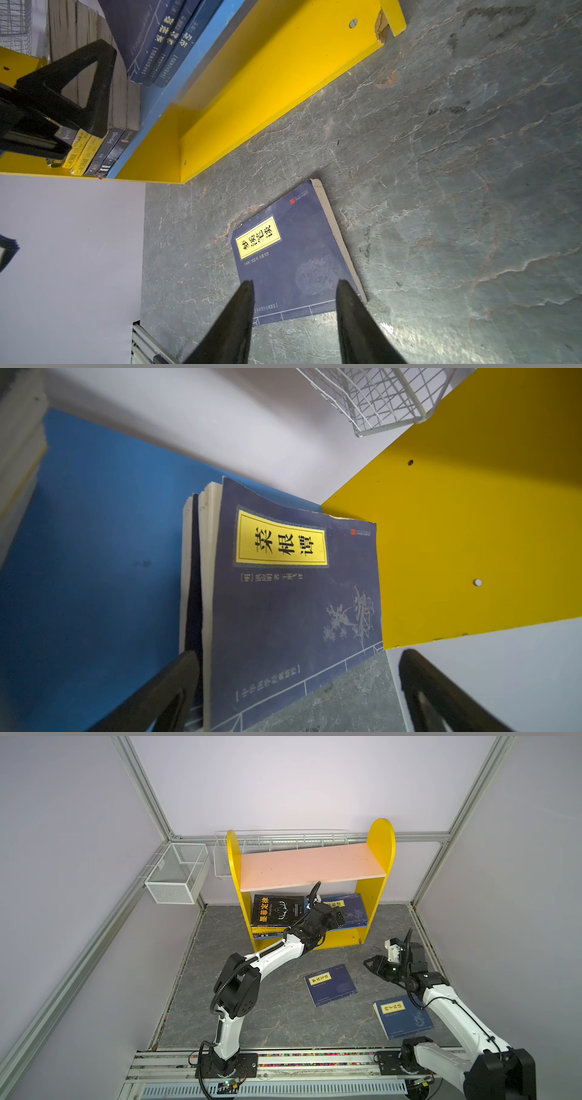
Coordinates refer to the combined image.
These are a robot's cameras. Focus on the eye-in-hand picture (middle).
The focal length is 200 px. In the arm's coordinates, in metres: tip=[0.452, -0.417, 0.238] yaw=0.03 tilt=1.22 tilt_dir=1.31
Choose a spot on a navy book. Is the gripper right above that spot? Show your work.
Navy book: at (293, 614)
Where the gripper would land: (249, 676)
Error right in the image ≈ 0.027 m
Error up in the image ≈ 0.039 m
Image right, in the arm's axes = (cos(yaw), sin(yaw)) = (cos(0.03), sin(0.03)) = (1.000, 0.030)
Image up, in the arm's axes = (-sin(yaw), cos(yaw)) = (-0.030, 1.000)
Move = error right × image right + error up × image up = 0.027 × (1.000, 0.030) + 0.039 × (-0.030, 1.000) = (0.026, 0.040) m
Goal = tip + move = (0.452, -0.417) + (0.026, 0.040) = (0.478, -0.377) m
Distance to move = √(0.026² + 0.040²) = 0.048 m
Lined up (within 0.02 m)? 0.048 ≥ 0.02, so no
